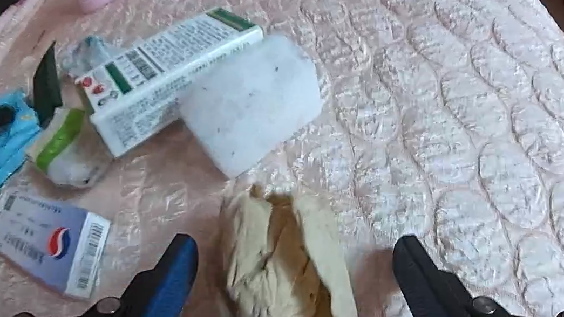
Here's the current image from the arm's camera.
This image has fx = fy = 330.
[request] If my eyes are on the white block seen at (x=255, y=104) and I'm where the camera is, should I glance left or right to spot the crumpled green packet seen at (x=65, y=142)?
[reply] left
[request] To get the blue wrapper out of the picture by the shortest sideways route, do I slide it left or right?
[reply] left
[request] Suppose a half-photo thumbnail must include the crumpled green packet seen at (x=65, y=142). Which half, right or left, should it show?
[reply] left
[request] Suppose the blue-white packet seen at (x=49, y=245) moved straight down the image without any sideways drift. Would it end up in the right half of the frame?
[reply] no
[request] If you rotated this photo by 180 degrees, would the blue-white packet seen at (x=49, y=245) be the lower of the two, compared with the blue wrapper?
[reply] no
[request] One statement says the blue-white packet seen at (x=49, y=245) is right of the image centre; another says it is left. Which should be accepted, the second or the first?
[reply] the second
